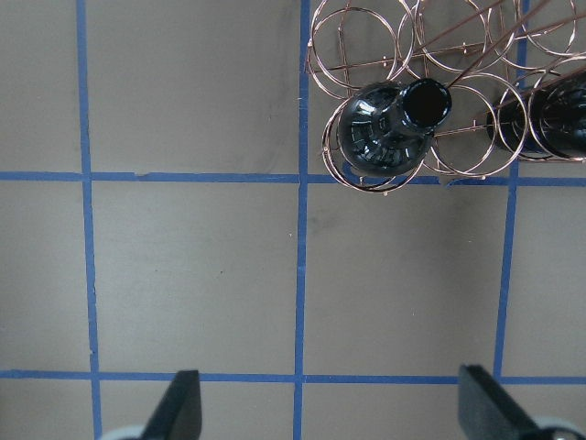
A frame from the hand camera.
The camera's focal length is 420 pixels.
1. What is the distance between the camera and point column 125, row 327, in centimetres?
50 centimetres
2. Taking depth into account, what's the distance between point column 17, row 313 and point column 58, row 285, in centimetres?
6 centimetres
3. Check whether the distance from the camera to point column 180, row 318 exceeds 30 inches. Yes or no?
no
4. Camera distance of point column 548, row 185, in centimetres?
48 centimetres
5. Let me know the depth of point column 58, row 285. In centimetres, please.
49 centimetres
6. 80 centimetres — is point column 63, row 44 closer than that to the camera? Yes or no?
yes
